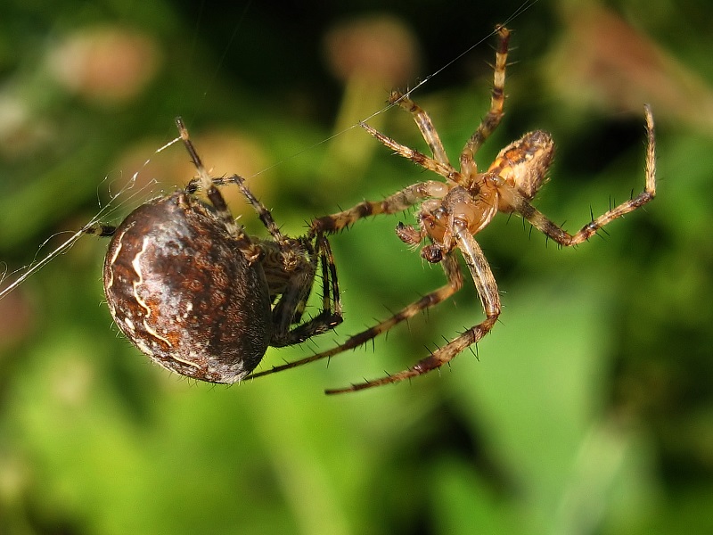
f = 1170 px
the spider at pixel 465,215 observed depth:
6 cm.
